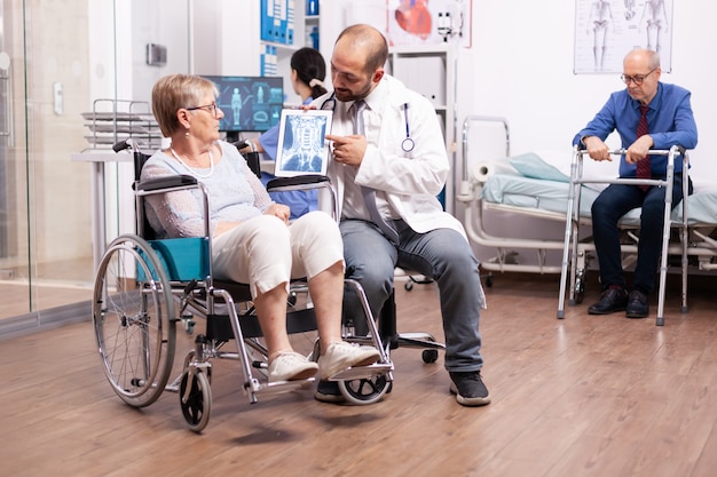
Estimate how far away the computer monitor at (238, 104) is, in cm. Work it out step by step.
Edges: (205, 77), (282, 78)
Actual span ≈ 34.0 cm
Span in pixels = √((282 − 205)² + (78 − 77)²) = 77 px
Focal length ≈ 980 px
Distance = focal length × actual span / span in pixels = 980 × 34.0 / 77 = 432.7 cm
